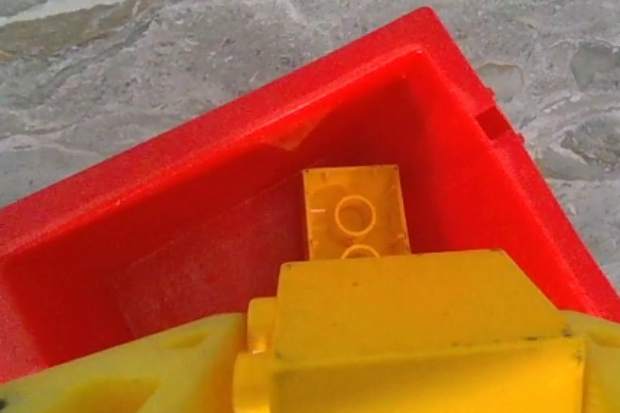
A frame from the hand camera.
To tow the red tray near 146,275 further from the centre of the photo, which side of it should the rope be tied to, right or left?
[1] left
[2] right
[1] left
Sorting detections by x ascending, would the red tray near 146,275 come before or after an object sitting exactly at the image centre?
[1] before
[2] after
[1] before
